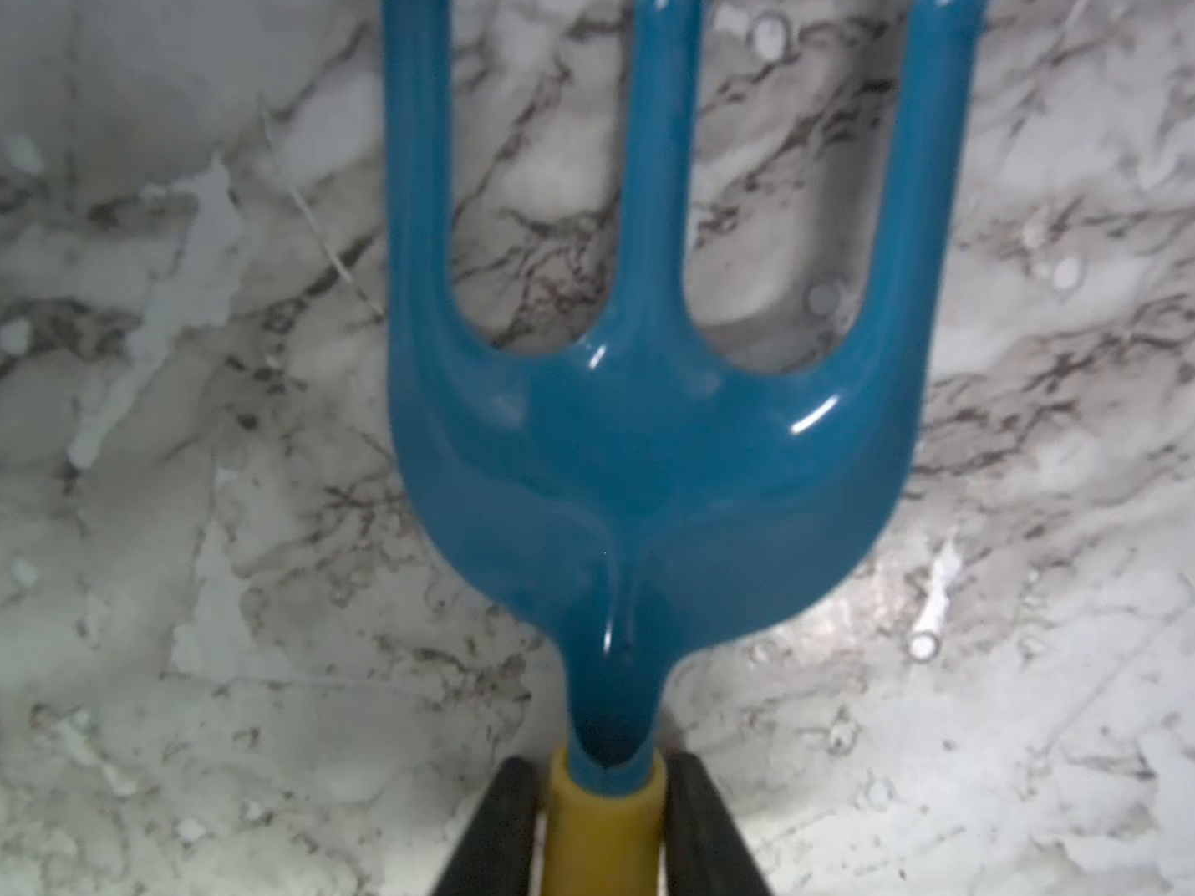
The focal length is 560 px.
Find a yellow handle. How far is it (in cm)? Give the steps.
Pixel: (602, 834)
Edge pixels: (545, 850), (659, 859)
Span in the image = √((659 - 545)² + (859 - 850)²) = 114 px
Real span ≈ 1.6 cm
Depth = focal length · real span / span in the image = 560 · 1.6 / 114 = 7.9 cm
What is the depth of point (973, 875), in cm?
9.8
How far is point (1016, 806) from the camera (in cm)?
9.5
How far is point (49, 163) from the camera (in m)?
0.070
